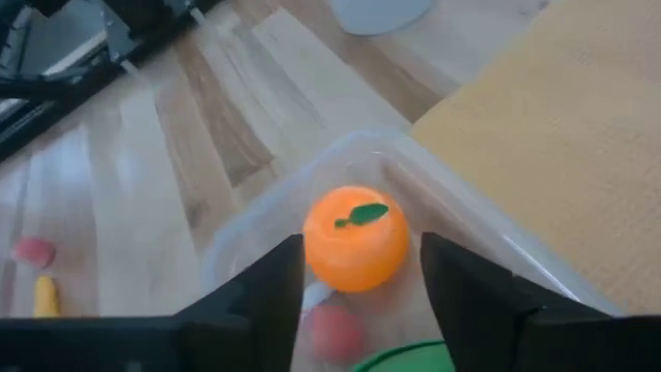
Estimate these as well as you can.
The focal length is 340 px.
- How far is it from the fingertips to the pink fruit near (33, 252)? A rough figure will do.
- about 32 cm
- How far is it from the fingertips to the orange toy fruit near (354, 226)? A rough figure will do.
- about 4 cm
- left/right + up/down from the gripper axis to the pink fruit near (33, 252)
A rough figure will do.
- left by 27 cm; down by 10 cm
